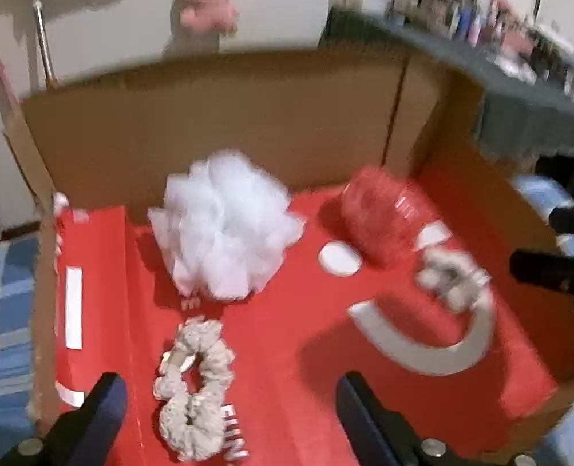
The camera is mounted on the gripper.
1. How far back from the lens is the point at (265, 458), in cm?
Its depth is about 16.7 cm.
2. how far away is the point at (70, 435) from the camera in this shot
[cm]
I'd estimate 6.0 cm.
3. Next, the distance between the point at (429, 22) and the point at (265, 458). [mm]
It's about 1237 mm.
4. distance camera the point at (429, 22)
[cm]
Roughly 94.0 cm from the viewpoint.
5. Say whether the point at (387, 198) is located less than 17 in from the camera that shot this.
yes
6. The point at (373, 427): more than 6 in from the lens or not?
no
